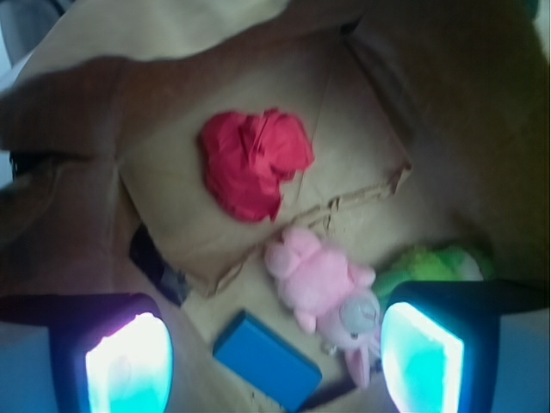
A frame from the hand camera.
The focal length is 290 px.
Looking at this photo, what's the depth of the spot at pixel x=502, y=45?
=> about 10.2 cm
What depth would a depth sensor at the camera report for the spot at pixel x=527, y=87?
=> about 10.3 cm
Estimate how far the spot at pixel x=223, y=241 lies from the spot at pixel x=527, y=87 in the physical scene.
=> about 15.8 cm
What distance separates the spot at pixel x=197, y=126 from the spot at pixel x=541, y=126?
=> about 16.6 cm
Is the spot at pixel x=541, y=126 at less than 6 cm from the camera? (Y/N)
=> N
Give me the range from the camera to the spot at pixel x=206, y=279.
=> about 14.6 cm
